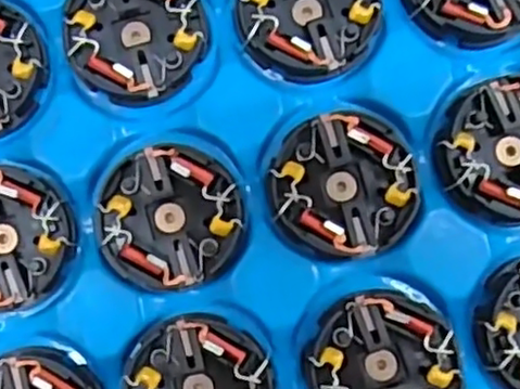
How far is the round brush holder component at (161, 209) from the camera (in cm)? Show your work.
Endpoints: (95, 218), (244, 218)
Real size: about 3.3 cm
Size in the image = 244 - 95 = 149 px
Focal length: about 700 px
Distance = focal length * real size / size in the image = 700 * 3.3 / 149 = 15.5 cm
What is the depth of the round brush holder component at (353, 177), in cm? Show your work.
Endpoints: (267, 185), (418, 185)
Real size: about 3.3 cm
Size in the image = 418 - 267 = 151 px
Distance = focal length * real size / size in the image = 700 * 3.3 / 151 = 15.3 cm
